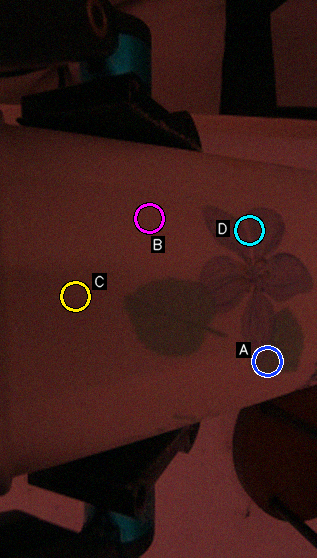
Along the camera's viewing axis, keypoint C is 6.5 cm out.
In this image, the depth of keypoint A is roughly 8.9 cm.
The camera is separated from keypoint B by 7.2 cm.
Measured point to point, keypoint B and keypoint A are 4.4 cm apart.
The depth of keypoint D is 8.2 cm.
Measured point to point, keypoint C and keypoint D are 4.1 cm apart.
